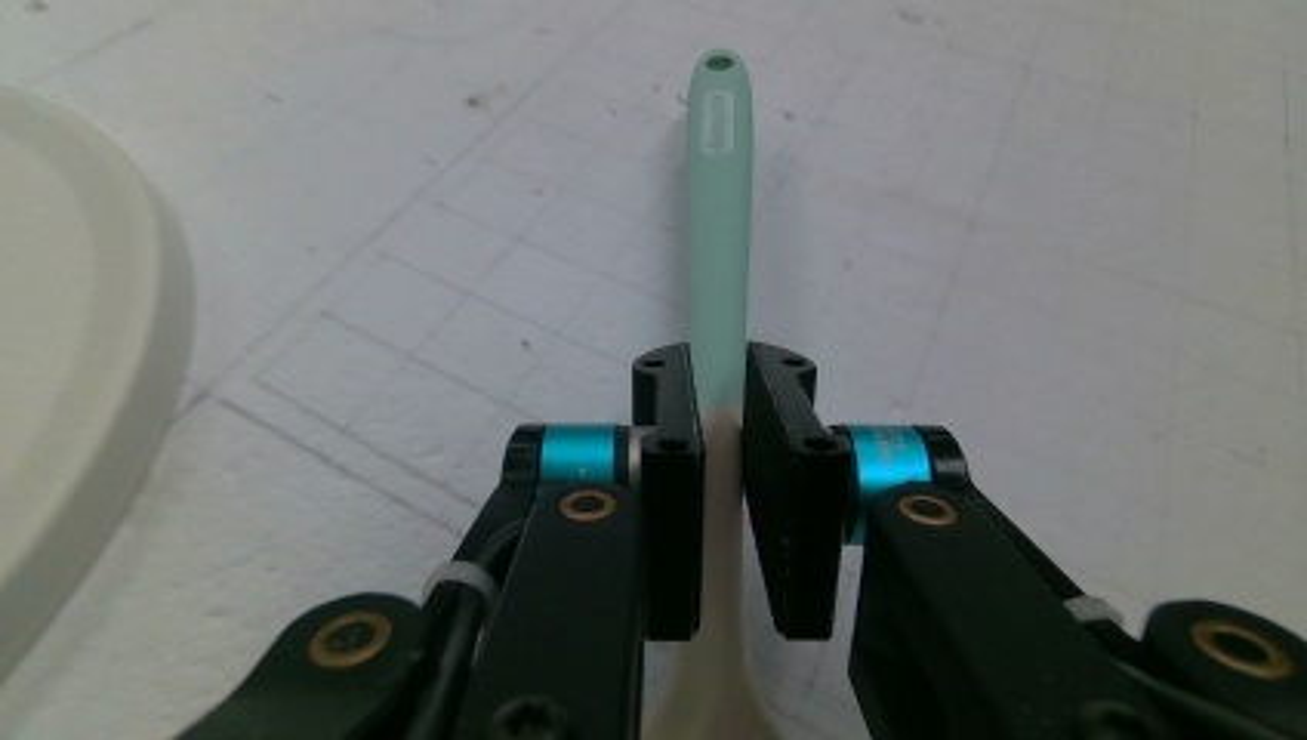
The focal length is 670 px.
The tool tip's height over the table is 1.6 centimeters.
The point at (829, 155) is 0.0 centimeters above the table.
